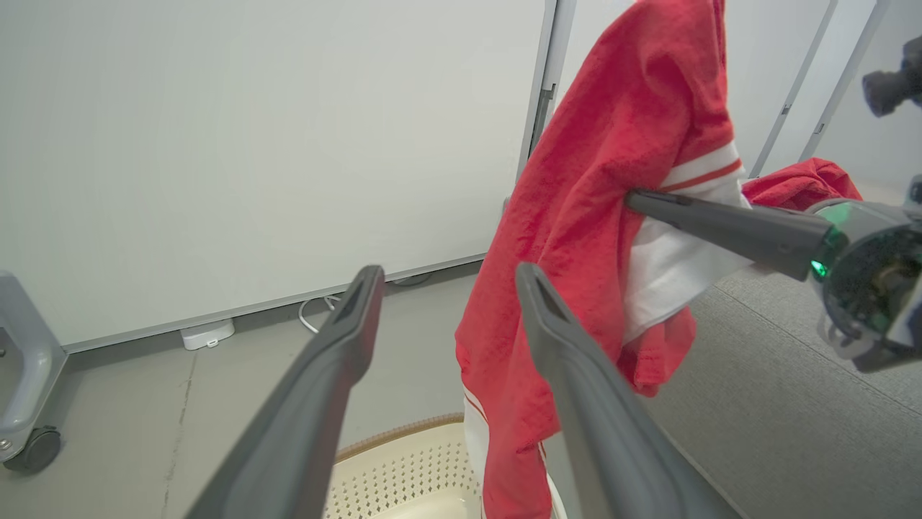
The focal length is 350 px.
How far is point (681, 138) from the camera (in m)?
0.151
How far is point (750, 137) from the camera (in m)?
1.171
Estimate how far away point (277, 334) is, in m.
0.749
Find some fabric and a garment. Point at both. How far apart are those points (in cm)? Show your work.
Fabric: pixel (811, 182), depth: about 39.7 cm
Garment: pixel (638, 134), depth: about 15.9 cm
Gap in the image plane: about 33.5 cm
Depth gap = 39.7 - 15.9 = 23.8 cm
Straight-line distance = sqrt(gap in the image plane^2 + depth gap^2) = sqrt(33.5^2 + 23.8^2) = 41.1 cm
